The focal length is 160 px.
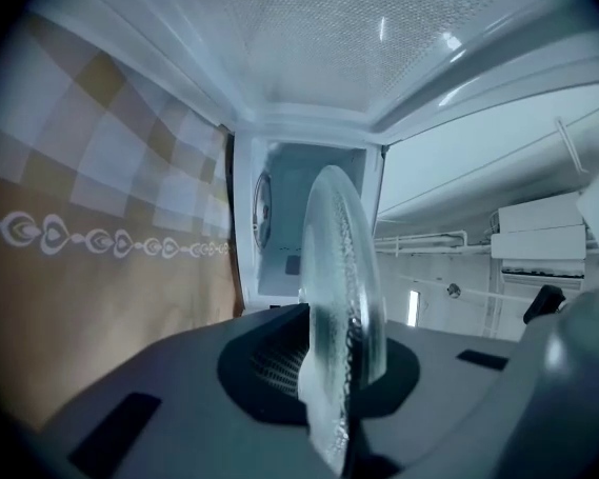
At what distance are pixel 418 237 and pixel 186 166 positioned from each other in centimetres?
279.7

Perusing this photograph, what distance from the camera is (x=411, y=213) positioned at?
207.2 centimetres

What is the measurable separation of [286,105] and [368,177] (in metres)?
0.157

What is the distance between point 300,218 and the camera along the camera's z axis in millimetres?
505

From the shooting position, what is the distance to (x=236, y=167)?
22.2 centimetres

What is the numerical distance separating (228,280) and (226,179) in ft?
0.570

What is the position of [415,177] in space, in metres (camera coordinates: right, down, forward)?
(0.921, -0.496, 1.026)

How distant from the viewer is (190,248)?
0.541 ft

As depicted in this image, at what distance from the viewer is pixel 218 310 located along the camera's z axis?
233 mm

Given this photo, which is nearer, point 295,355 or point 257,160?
point 295,355

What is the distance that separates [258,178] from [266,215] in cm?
12.7

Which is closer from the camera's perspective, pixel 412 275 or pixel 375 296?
pixel 375 296

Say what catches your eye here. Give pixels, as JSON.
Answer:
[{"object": "plate", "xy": [341, 312]}]

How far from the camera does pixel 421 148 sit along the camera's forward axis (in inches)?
27.03

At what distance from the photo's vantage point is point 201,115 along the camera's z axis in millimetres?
138

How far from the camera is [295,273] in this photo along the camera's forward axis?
38.1 centimetres

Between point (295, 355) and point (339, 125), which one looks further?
point (339, 125)

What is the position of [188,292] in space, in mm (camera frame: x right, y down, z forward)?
(-128, 61, 163)
